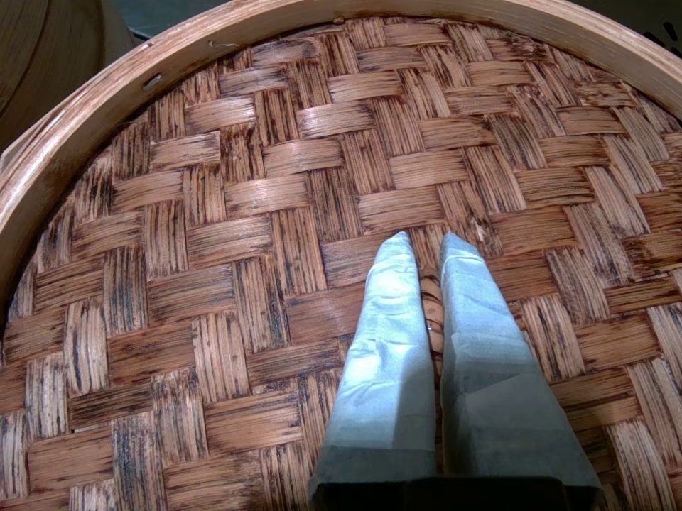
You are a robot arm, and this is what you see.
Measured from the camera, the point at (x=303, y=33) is 7.0 in away.
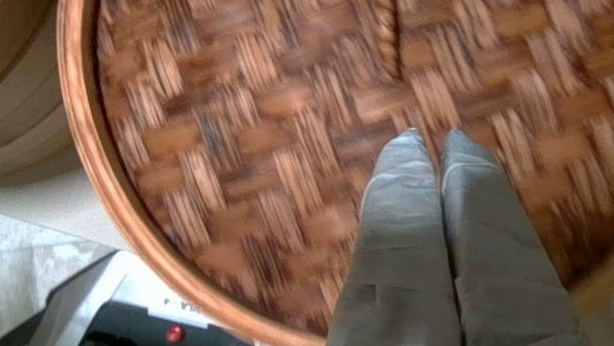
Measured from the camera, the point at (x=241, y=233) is 11.0 in away.
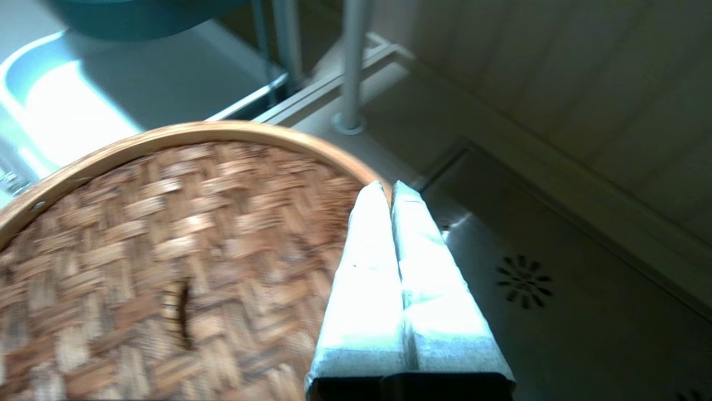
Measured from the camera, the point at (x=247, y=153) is 10.7 in away.
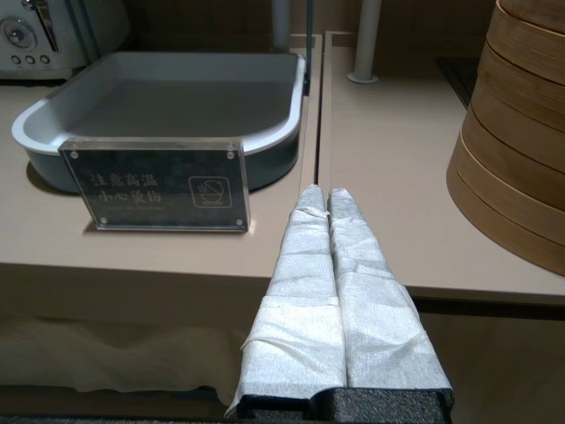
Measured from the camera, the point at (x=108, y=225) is 11.0 in away.
